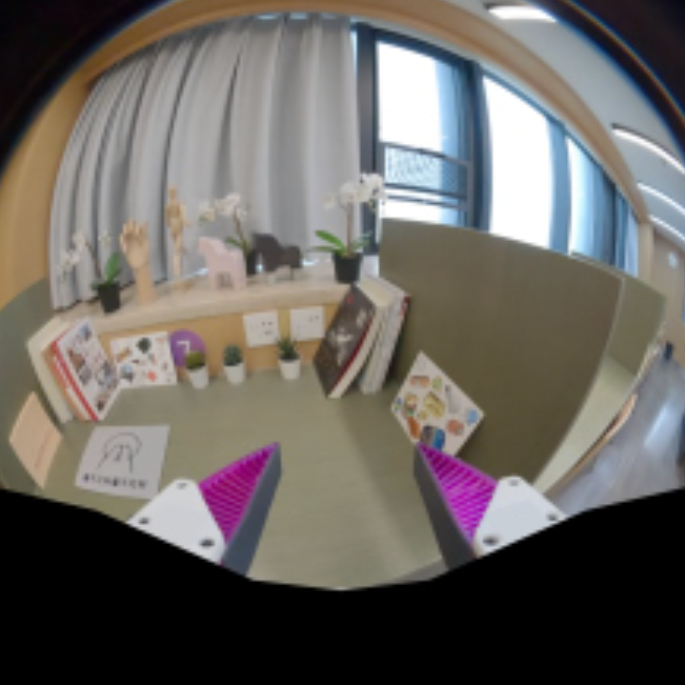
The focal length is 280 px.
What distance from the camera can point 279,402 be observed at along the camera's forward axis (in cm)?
61.4

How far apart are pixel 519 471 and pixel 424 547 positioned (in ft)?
0.570

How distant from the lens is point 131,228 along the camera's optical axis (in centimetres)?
50.5

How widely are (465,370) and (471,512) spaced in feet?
1.198

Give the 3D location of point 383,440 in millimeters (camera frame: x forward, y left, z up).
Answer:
(514, -80, -191)

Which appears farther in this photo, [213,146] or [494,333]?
[213,146]

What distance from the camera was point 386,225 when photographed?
60.8 cm

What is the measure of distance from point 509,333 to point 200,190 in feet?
3.361

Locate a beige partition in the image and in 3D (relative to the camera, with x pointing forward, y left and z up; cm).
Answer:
[509, 320], at (30.9, -21.6, 2.8)

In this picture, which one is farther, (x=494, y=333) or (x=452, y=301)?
(x=452, y=301)

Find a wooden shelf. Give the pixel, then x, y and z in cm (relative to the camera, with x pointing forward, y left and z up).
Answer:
(194, 304), at (61.0, 36.7, 9.3)

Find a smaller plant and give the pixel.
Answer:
[108, 279]

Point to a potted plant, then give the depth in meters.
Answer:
(345, 266), 0.714 meters

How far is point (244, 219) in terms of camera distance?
0.854 metres

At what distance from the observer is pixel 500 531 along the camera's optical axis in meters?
0.062

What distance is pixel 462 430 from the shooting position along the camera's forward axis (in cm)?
40.1

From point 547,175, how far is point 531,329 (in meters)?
1.202

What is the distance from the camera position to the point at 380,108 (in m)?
0.888

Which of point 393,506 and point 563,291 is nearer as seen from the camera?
point 563,291

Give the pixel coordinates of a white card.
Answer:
[121, 462]

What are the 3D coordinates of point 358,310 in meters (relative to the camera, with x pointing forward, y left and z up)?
(0.611, -0.035, 0.070)

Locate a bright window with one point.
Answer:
(462, 131)

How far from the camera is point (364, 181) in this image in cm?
56.4
